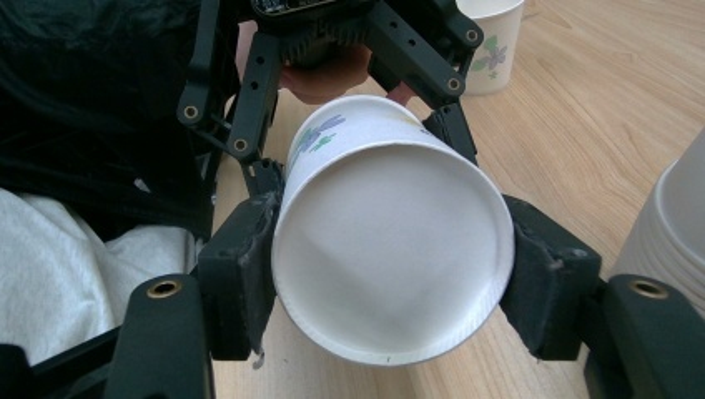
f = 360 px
The z-distance from the camera to the cup at (391,256) is eight centimetres.
From the look of it, the spot at (398,361) is eight centimetres from the camera.
From the look of it, the spot at (303,221) is eight centimetres from the camera.
The camera depth at the spot at (539,363) is nineteen centimetres.
